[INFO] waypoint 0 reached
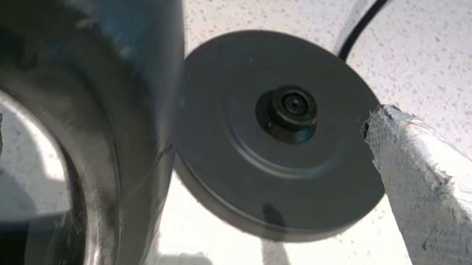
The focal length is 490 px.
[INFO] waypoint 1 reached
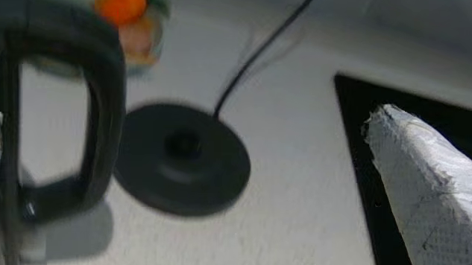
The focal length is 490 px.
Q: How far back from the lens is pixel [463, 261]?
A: 0.092 metres
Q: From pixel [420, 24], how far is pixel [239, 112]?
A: 0.322 metres
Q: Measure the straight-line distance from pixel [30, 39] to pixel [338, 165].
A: 0.423 metres
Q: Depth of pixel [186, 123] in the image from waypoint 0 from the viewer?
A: 0.274 metres
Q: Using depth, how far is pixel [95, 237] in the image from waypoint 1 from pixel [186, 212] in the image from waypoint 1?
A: 0.084 metres
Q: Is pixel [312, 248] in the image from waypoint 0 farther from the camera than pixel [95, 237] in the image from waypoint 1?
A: No
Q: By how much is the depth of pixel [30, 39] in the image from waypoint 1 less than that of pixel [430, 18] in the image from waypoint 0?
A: 0.223 metres
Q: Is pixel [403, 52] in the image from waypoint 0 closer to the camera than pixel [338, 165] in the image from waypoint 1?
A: Yes
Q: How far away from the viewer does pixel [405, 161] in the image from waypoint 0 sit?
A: 0.115 metres
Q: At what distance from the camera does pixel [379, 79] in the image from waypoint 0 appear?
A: 0.361 metres
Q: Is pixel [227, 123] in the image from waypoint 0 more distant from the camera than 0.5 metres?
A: No
